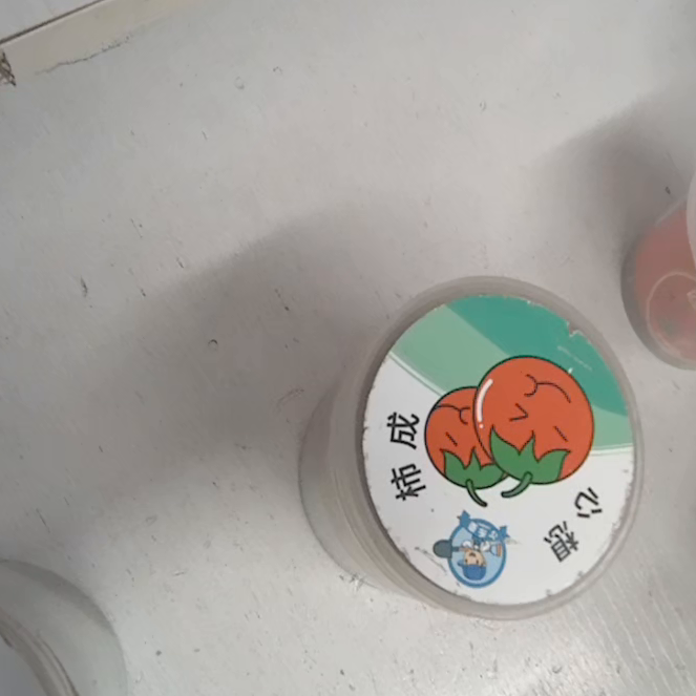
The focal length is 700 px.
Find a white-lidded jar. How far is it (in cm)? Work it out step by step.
Pixel: (471, 448)
Opposite edges: (423, 600), (537, 289)
Size in pixels = sqrt((537 - 423)^2 + (600 - 289)^2) = 331 px
Real size: about 8.2 cm
Depth = focal length * real size / size in pixels = 700 * 8.2 / 331 = 17.3 cm
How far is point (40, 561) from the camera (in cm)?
22.9
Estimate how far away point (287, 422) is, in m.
0.26
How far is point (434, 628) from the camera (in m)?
0.26
